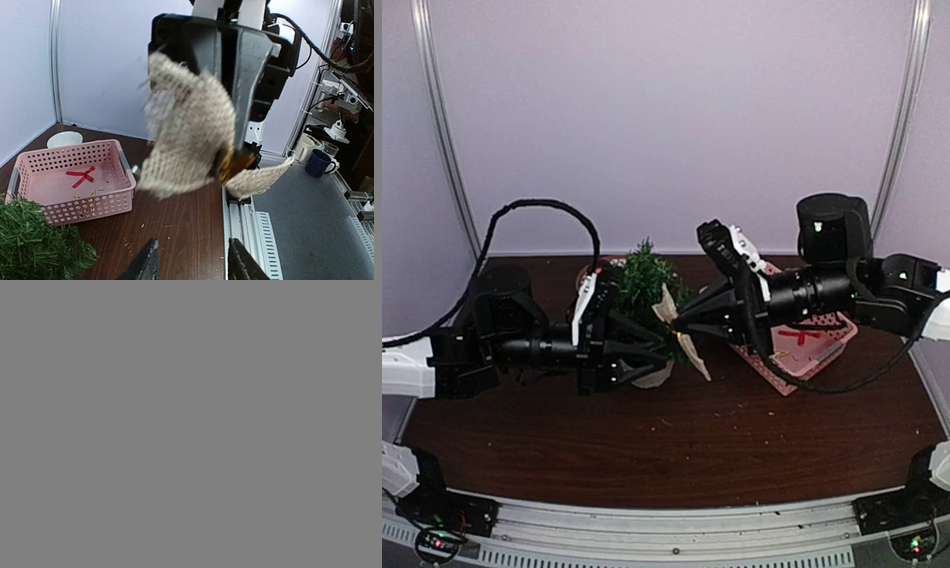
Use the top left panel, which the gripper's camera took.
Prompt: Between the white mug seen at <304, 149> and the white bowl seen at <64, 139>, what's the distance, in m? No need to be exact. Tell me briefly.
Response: About 0.88 meters, straight-line.

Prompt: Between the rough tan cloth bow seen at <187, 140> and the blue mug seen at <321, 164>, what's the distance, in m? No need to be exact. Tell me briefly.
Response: About 0.75 meters, straight-line.

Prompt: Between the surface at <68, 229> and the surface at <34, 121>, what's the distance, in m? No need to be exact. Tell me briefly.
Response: About 0.65 meters, straight-line.

